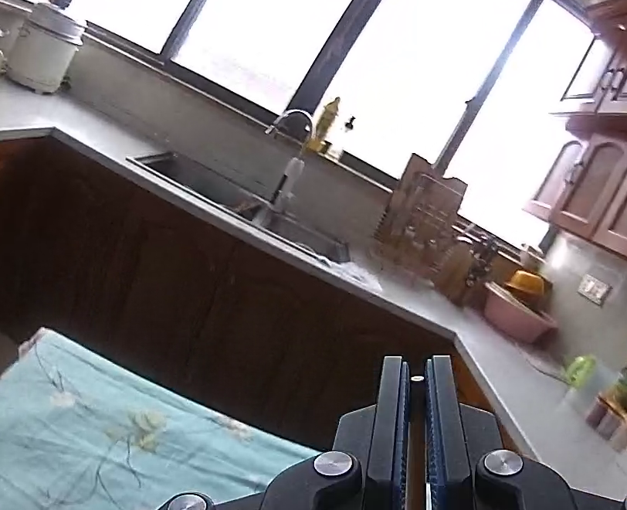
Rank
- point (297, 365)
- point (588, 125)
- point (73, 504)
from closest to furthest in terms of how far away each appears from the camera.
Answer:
point (73, 504) < point (297, 365) < point (588, 125)

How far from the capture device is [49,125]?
3.979 ft

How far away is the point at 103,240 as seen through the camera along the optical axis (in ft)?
4.39

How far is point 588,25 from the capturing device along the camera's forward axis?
1.63 m

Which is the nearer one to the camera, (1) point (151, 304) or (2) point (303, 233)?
(1) point (151, 304)

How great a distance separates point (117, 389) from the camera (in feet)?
1.72

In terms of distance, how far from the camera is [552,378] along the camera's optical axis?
49.63 inches

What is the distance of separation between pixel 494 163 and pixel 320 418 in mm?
1281

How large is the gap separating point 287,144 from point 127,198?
76.0 centimetres

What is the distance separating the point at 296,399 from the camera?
4.323 feet

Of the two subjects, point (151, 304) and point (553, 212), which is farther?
point (553, 212)

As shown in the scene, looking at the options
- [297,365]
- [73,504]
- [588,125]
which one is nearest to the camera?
[73,504]

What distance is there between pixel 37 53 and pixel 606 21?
7.496ft

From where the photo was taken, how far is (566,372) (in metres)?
1.37

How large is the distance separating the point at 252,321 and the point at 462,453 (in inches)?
49.42

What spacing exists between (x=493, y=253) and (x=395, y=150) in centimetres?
56.9

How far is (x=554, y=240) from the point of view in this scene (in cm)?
202.2

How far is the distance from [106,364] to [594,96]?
183.9 cm

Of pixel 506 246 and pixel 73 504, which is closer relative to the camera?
pixel 73 504

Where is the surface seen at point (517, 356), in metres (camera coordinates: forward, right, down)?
(1.318, 0.600, 0.309)

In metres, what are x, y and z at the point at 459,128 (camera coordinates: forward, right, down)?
(1.821, 0.576, -0.511)

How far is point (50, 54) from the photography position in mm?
1507

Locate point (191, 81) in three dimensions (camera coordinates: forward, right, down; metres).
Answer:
(1.872, -0.530, -0.706)
